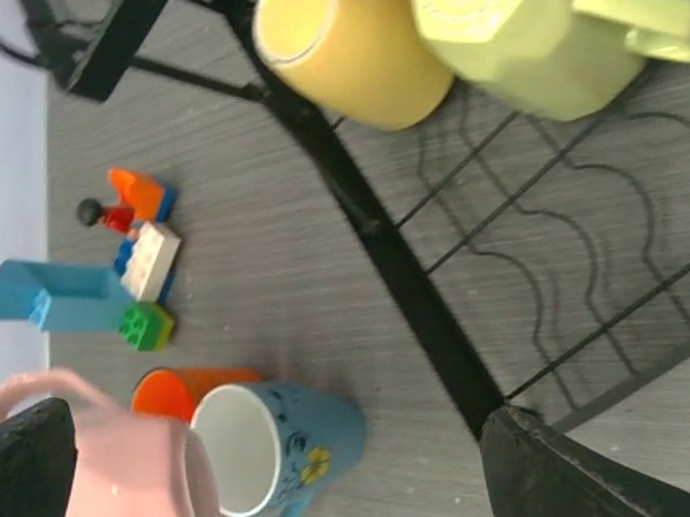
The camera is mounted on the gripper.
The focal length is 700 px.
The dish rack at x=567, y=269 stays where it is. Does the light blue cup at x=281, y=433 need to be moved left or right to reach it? right
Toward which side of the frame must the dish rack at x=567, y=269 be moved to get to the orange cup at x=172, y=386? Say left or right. left
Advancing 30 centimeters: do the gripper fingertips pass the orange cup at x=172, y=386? yep
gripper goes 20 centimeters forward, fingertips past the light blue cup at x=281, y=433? yep
